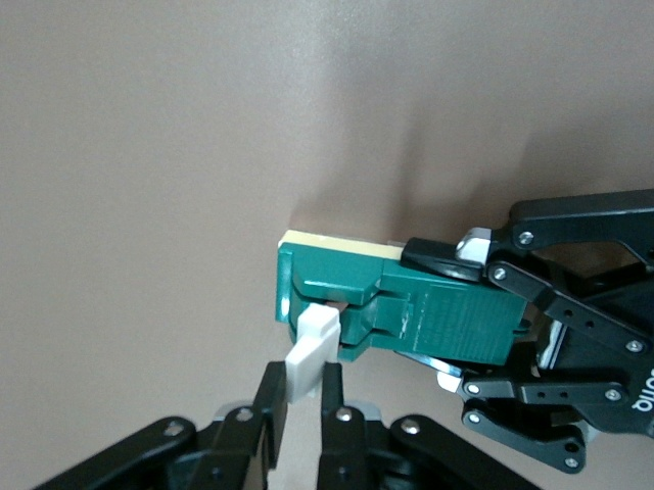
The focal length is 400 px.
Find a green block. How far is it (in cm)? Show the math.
Pixel: (403, 310)
Opposite edges: (277, 294), (522, 334)
Apparent span = sqrt((522 - 277)^2 + (334 - 294)^2) = 248 px
True span: about 11.8 cm
Distance from the camera = focal length * true span / apparent span = 400 * 11.8 / 248 = 19.0 cm
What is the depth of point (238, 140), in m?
0.196
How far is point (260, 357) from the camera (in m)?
0.249
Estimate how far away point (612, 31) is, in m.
0.154
